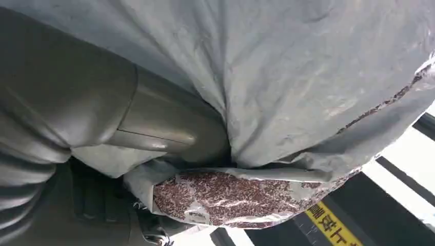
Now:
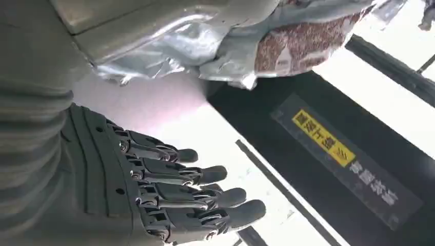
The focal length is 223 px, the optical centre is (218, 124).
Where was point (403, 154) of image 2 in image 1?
out of view
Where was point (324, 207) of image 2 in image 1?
out of view
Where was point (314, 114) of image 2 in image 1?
[334, 206]
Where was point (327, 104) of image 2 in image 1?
[352, 194]
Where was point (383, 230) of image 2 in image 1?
out of view
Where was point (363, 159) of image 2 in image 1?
out of view
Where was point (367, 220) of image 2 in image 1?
out of view
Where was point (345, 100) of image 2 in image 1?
[378, 192]
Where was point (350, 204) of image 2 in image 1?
out of view
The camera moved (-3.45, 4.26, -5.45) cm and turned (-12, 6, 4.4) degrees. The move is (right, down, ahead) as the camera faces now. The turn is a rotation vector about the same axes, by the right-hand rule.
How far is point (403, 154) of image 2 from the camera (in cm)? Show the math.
Same point in image 1: out of view, so can't triangulate
Estimated depth ≈ 28.4 cm
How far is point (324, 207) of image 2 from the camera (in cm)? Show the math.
Same point in image 1: out of view, so can't triangulate
Estimated depth ≈ 29.4 cm
